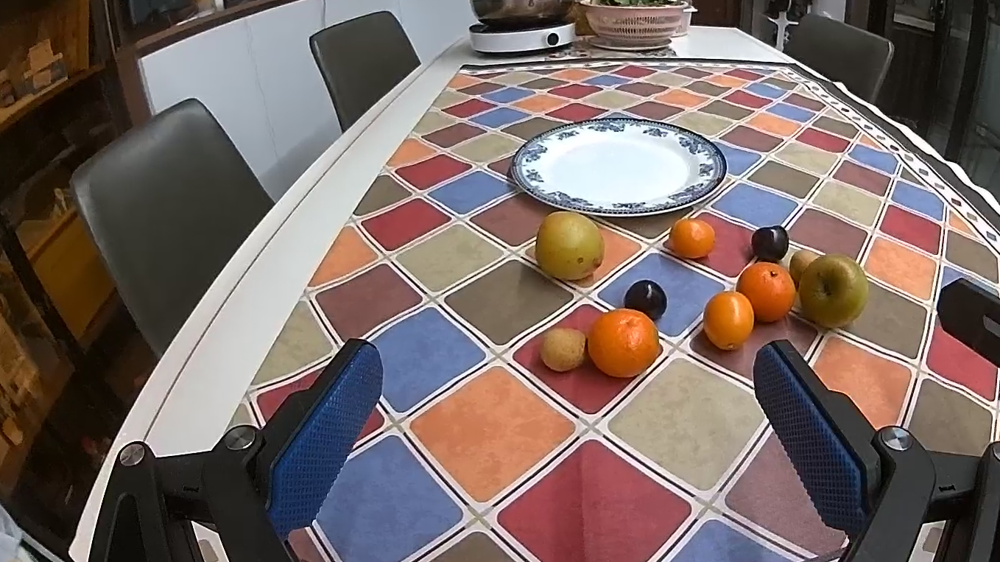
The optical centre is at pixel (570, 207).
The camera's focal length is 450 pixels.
Provide the 3D position vector of the apple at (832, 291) in the camera's frame, axes x right, y down, z forward, in centimeters. Answer: 16.6, 4.7, 24.6
